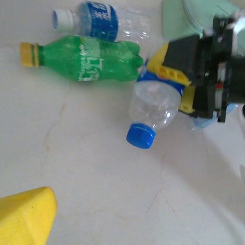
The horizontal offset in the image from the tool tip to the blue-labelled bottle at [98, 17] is 8.3 cm to the left.
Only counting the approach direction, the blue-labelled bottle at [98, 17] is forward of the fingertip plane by 26.4 cm.
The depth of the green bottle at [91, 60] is 26.4 cm.
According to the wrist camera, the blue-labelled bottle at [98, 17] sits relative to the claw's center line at 8.4 cm up.
